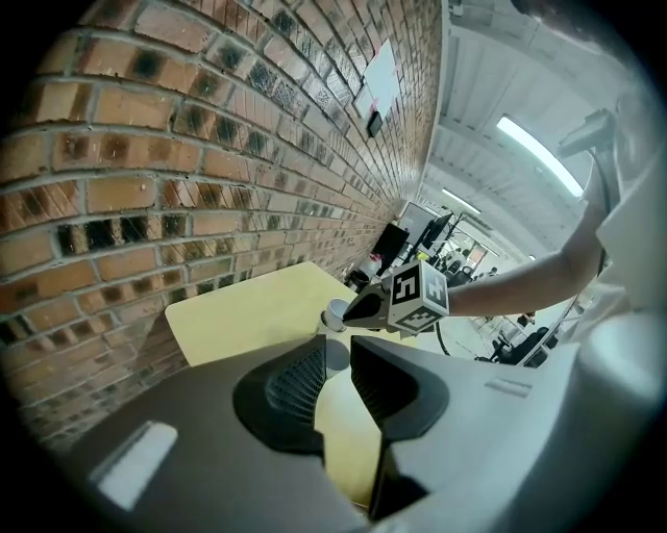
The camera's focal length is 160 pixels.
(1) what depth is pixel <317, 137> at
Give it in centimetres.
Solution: 37.3 centimetres
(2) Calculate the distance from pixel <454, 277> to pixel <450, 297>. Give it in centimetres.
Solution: 313.6 centimetres
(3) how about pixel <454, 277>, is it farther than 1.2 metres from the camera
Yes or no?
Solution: Yes
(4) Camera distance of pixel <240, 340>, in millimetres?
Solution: 295 millimetres
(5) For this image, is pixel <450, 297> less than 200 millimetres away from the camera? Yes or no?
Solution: No
